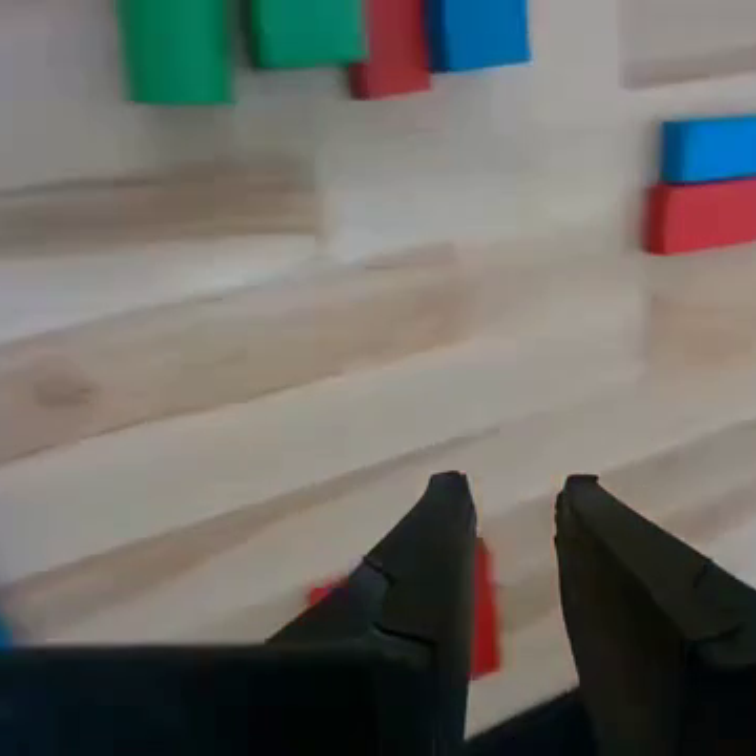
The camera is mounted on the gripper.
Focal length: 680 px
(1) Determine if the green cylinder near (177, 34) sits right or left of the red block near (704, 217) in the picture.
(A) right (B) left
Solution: B
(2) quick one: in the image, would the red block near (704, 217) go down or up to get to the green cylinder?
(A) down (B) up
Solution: B
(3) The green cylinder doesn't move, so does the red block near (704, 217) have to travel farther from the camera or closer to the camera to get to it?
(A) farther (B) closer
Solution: B
